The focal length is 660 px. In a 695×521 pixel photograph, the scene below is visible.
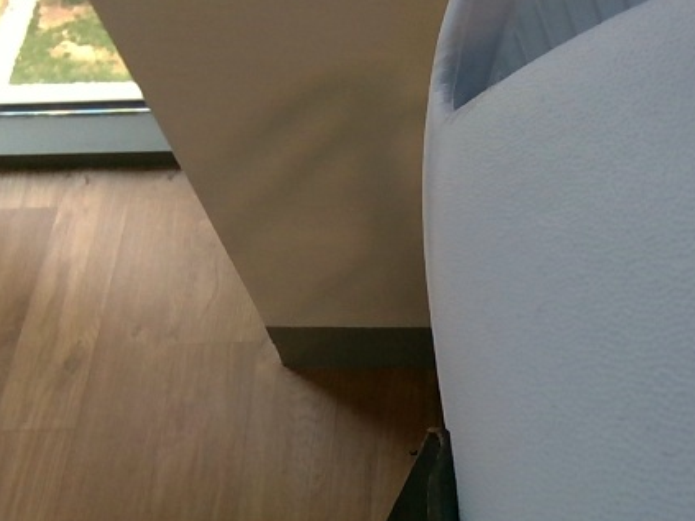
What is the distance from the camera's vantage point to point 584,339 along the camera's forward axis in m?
0.063

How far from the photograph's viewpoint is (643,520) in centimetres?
5.7

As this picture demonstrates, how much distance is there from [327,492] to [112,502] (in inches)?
9.49

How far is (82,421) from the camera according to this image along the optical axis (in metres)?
0.785

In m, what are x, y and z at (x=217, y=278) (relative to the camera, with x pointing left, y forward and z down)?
(0.166, 0.865, 0.025)

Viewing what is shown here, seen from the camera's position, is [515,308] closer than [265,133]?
Yes

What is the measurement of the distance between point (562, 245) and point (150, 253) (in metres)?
0.876

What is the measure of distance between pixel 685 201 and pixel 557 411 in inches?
0.94

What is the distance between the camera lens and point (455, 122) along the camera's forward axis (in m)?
0.085

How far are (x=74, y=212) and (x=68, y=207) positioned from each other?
0.014 m

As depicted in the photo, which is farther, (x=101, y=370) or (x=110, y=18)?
(x=101, y=370)

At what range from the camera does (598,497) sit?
0.060 metres

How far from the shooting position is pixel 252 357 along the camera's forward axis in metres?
0.804

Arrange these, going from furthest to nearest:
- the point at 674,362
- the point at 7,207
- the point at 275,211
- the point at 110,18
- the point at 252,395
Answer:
the point at 7,207
the point at 252,395
the point at 275,211
the point at 110,18
the point at 674,362

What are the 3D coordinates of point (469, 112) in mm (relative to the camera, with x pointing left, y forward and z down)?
(-15, 82, -18)

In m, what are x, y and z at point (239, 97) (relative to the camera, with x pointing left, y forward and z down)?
(0.064, 0.407, -0.096)

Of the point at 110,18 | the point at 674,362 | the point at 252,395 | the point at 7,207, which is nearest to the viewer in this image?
the point at 674,362

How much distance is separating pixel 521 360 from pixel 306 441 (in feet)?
2.309

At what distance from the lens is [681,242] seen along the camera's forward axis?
0.059 metres

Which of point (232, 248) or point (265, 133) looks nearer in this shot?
point (265, 133)

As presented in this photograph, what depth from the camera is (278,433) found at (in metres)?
0.751

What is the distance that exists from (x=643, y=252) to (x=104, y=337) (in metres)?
0.852

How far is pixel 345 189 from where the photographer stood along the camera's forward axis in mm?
478
